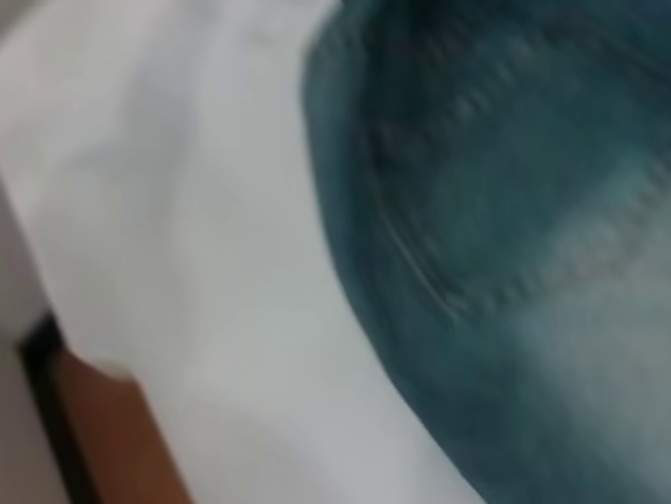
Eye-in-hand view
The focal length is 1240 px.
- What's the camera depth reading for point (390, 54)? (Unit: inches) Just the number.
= 21.2
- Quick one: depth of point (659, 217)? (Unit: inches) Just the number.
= 16.1
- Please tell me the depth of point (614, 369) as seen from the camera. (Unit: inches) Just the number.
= 15.2
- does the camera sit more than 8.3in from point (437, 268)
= yes
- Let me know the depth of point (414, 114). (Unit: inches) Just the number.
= 20.7
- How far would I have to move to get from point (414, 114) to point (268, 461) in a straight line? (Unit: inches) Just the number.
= 6.2
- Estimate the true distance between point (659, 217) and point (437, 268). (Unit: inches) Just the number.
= 3.5
